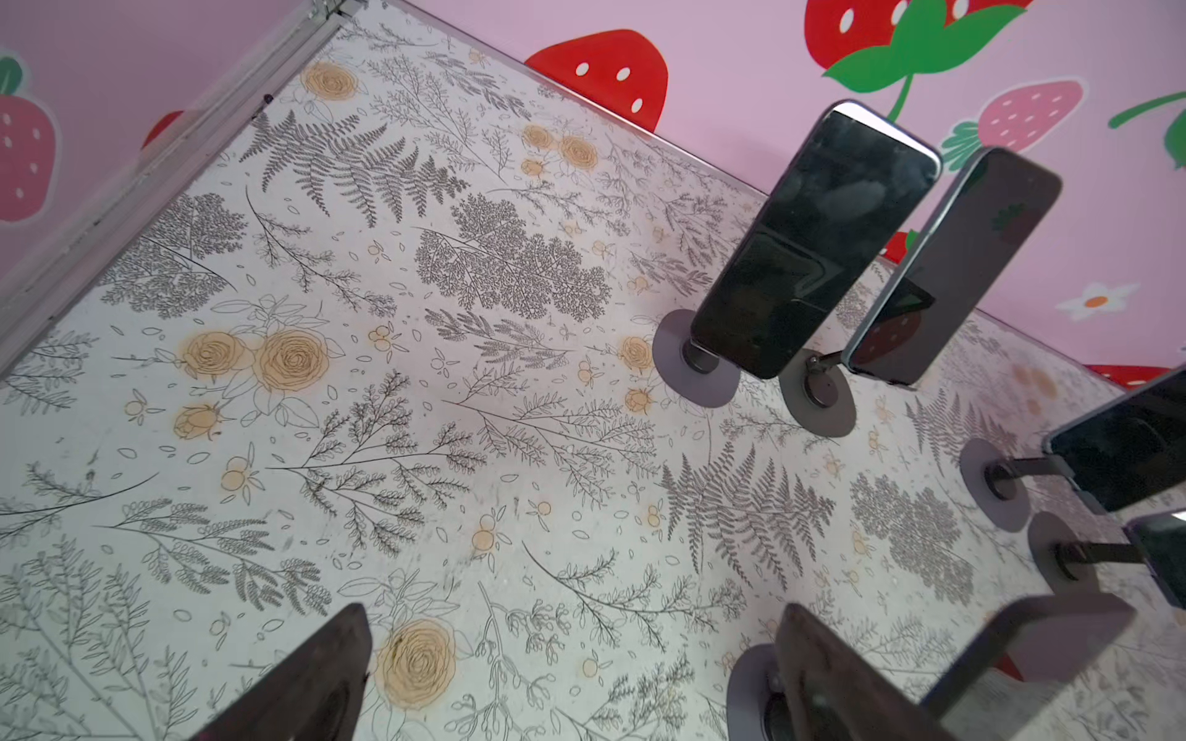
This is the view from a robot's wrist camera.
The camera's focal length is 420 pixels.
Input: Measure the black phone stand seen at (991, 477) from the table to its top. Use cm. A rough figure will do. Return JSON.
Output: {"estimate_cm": 5}
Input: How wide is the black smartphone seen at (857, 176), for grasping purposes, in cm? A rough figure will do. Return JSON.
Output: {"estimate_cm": 7}
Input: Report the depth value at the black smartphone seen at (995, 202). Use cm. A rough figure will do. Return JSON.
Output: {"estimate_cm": 26}
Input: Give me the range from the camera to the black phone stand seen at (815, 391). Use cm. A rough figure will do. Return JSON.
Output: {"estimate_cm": 37}
